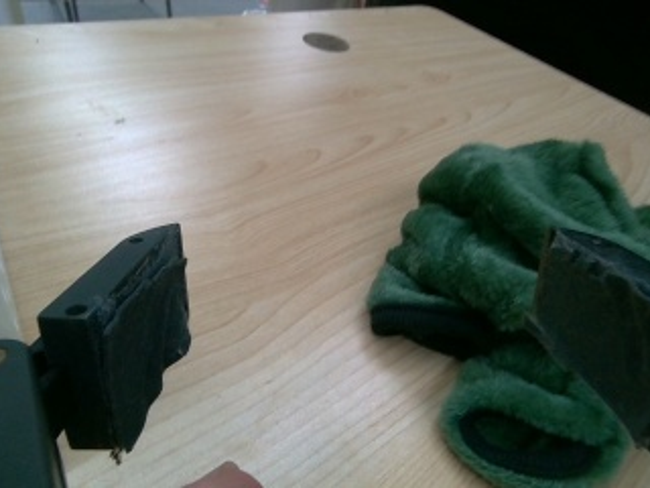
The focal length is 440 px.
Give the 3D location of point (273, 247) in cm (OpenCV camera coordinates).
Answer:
(-2.7, 0.2, 22.8)

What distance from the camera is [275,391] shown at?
0.172m

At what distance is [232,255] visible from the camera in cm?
21.9

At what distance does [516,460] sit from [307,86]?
312 mm

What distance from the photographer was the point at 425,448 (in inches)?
6.57

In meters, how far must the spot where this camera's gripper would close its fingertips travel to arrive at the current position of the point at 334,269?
0.111

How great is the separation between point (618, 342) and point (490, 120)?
35.5 cm

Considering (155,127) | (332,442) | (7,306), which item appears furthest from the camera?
(155,127)

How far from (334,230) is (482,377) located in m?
0.110

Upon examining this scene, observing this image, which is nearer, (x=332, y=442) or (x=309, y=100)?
(x=332, y=442)

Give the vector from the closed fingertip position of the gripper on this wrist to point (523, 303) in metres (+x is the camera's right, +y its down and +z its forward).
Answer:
(0.067, 0.015, 0.053)

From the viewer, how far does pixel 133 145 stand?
0.876ft

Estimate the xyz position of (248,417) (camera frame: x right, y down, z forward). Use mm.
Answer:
(-28, 64, 163)

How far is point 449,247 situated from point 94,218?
0.173 m

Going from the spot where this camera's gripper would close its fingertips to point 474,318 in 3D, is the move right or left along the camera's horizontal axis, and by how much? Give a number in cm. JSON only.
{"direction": "right", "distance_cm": 5.4}

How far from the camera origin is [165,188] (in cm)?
24.5

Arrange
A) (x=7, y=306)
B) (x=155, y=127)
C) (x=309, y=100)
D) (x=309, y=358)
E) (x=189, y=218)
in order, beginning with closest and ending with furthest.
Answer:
1. (x=7, y=306)
2. (x=309, y=358)
3. (x=189, y=218)
4. (x=155, y=127)
5. (x=309, y=100)

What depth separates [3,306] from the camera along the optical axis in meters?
0.128

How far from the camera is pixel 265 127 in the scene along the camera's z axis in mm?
311

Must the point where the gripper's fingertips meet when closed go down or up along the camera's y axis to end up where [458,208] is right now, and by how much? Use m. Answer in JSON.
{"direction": "up", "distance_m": 0.024}

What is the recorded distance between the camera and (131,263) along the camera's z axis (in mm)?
76

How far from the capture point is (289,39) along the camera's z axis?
44.2cm

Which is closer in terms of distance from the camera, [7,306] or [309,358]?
[7,306]

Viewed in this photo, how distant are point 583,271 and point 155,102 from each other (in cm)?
29.8

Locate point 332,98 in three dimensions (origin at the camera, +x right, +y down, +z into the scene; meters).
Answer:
(0.006, -0.120, 0.364)

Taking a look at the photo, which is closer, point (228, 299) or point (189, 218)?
point (228, 299)

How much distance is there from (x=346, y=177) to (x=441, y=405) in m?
0.154
